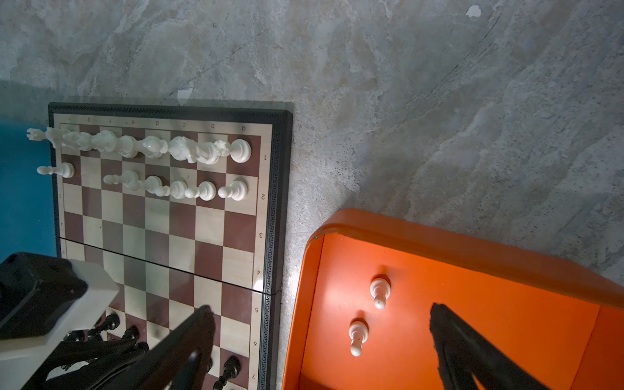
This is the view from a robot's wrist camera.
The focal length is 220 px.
- Would a rule saying the gripper must be to the left of the white pawn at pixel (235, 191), in the camera's view, be satisfied?
- No
- Would you disagree or agree that, from the camera's view, the white pawn is not on the gripper's right?
- Agree
